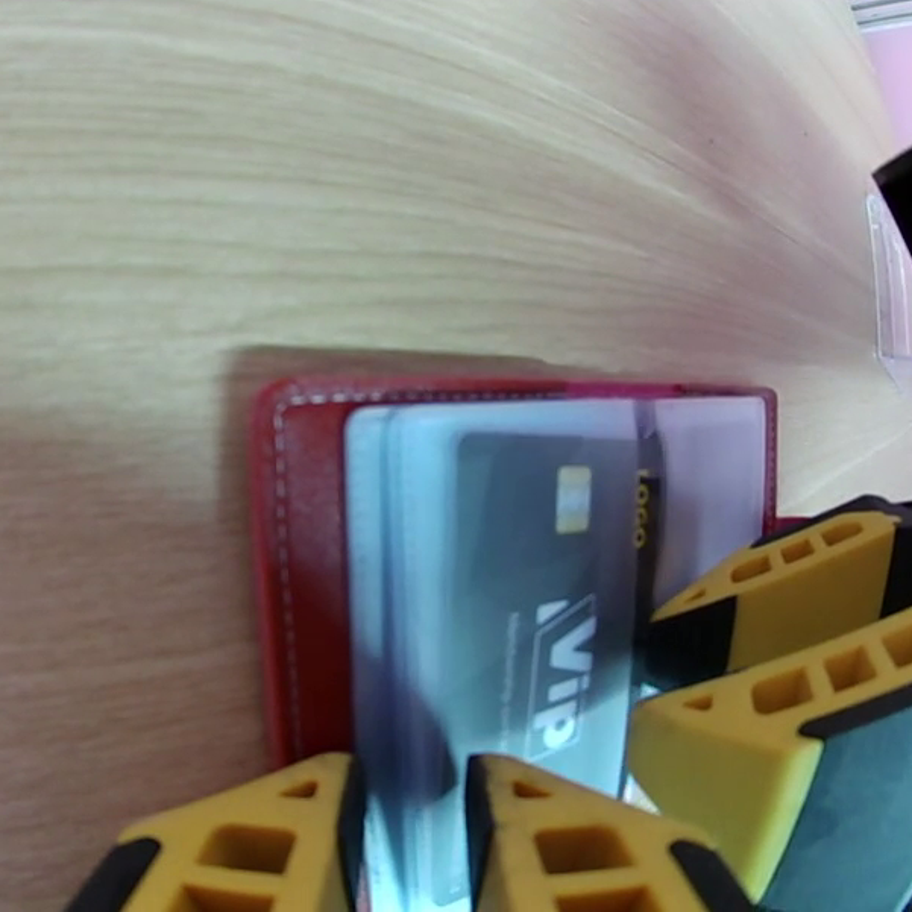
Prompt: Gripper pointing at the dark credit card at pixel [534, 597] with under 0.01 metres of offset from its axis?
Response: No.

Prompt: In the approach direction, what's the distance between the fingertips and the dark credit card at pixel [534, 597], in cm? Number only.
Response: 2.4

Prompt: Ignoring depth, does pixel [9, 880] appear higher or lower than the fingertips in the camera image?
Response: Lower.

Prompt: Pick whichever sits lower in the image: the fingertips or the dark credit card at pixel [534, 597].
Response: The fingertips.

